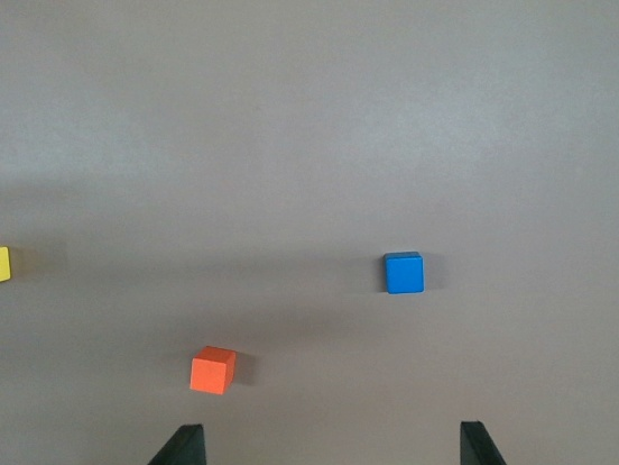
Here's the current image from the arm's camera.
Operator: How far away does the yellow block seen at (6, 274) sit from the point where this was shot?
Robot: 64.5 cm
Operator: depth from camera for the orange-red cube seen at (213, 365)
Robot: 62.3 cm
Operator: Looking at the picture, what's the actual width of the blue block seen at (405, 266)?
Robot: 5.0 cm
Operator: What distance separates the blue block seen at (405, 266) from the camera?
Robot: 58.8 cm
